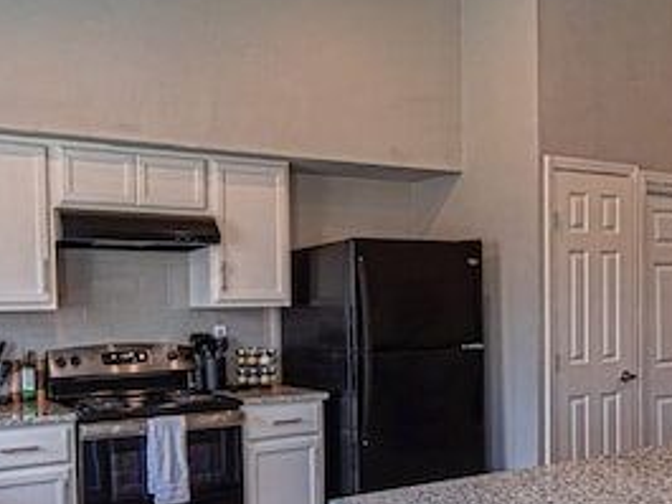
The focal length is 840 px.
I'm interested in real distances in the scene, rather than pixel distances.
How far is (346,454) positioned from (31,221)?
1.80 m

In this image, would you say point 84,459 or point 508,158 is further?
point 508,158

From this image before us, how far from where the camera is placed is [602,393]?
4.38 m

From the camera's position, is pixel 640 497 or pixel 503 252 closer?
pixel 640 497

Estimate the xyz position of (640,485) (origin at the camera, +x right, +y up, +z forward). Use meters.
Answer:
(0.75, -0.58, 2.06)

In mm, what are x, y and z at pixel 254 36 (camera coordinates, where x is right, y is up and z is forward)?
(-387, 1001, 4049)

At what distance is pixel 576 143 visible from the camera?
4.36 m

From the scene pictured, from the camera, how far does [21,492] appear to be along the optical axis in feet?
10.5

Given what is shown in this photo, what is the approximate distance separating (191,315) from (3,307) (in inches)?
40.4

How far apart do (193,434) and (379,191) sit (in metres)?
1.94

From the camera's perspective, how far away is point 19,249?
11.6 feet

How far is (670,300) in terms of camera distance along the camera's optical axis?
482 centimetres

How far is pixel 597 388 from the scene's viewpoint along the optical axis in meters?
4.36

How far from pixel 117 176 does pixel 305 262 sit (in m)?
1.08

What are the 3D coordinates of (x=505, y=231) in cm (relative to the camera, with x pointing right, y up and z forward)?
(87, 9, 437)

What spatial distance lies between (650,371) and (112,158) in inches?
121

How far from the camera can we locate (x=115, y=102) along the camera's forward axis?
3.68 meters

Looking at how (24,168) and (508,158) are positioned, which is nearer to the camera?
(24,168)

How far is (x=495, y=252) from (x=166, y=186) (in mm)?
1729

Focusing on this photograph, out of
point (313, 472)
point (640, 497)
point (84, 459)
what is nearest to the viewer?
point (640, 497)

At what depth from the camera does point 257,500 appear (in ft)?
12.4

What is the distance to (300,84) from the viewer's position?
4173 millimetres

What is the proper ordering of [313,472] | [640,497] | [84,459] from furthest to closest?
[313,472], [84,459], [640,497]
